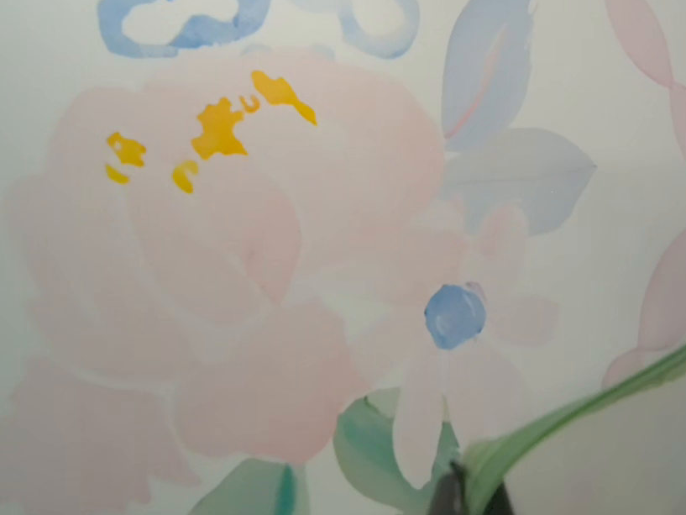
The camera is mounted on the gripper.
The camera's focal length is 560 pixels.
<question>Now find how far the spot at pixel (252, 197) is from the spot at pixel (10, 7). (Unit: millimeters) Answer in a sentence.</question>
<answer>As the crow flies, the spot at pixel (10, 7) to the spot at pixel (252, 197) is 96 millimeters.</answer>
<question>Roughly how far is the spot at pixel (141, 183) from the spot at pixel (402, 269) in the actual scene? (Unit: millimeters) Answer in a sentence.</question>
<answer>The segment joining the spot at pixel (141, 183) and the spot at pixel (402, 269) has a length of 103 millimeters.</answer>
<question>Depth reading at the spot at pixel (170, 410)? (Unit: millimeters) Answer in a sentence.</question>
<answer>In camera coordinates, the spot at pixel (170, 410) has a depth of 223 millimeters.</answer>
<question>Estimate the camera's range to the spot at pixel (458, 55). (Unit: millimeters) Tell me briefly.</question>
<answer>The depth of the spot at pixel (458, 55) is 253 millimeters.</answer>
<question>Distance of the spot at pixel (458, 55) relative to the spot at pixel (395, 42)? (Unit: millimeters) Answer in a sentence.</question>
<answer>The vector from the spot at pixel (395, 42) to the spot at pixel (458, 55) has a length of 31 millimeters.</answer>
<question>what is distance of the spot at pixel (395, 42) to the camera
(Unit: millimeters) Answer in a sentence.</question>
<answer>Relative to the camera, the spot at pixel (395, 42) sits at a depth of 245 millimeters.</answer>
